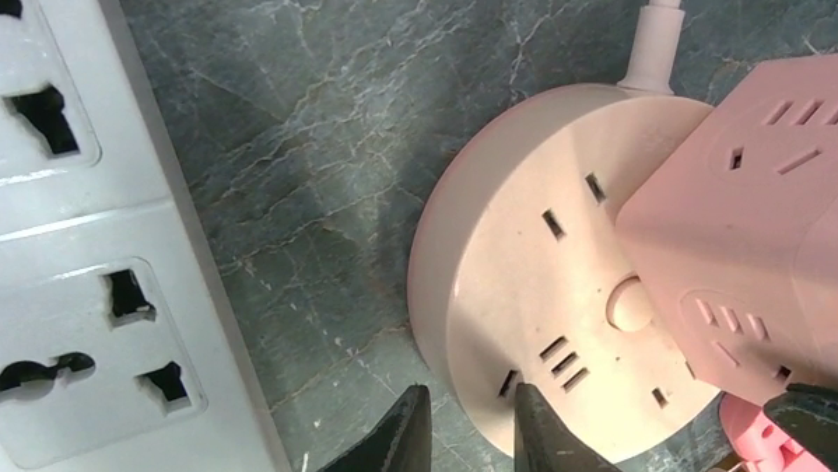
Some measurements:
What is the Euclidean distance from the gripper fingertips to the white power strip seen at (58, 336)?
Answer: It measures 3.4 in.
